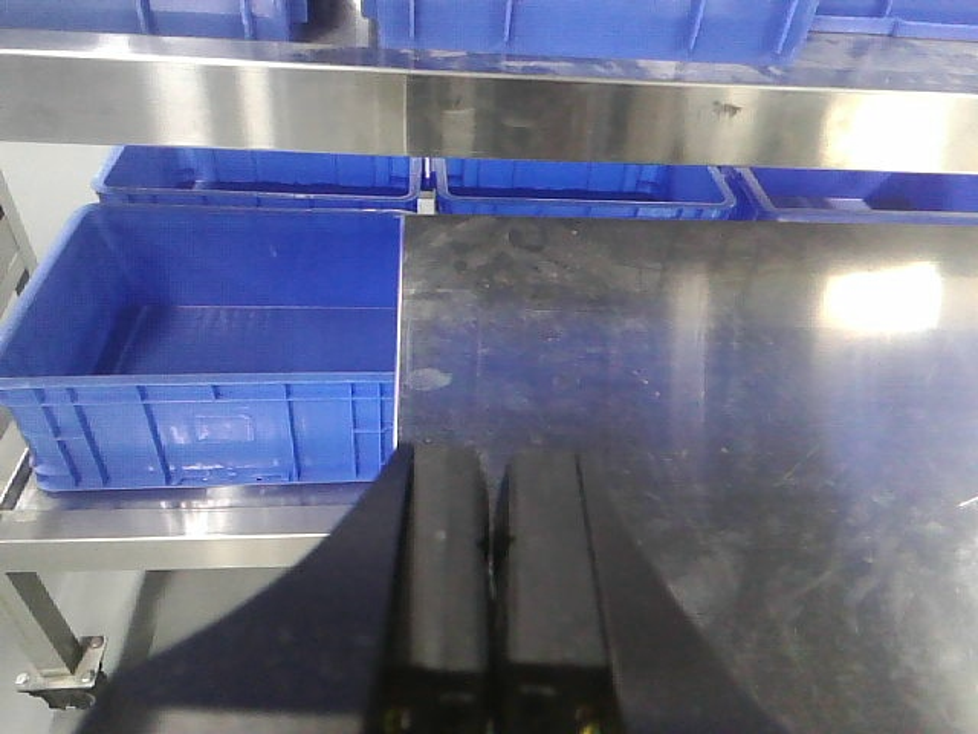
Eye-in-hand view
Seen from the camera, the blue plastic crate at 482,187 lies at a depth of 1.243m.
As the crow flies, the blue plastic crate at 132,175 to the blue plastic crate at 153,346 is 0.240m.
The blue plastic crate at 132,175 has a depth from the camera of 1.036m.
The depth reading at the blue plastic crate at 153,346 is 0.999m.
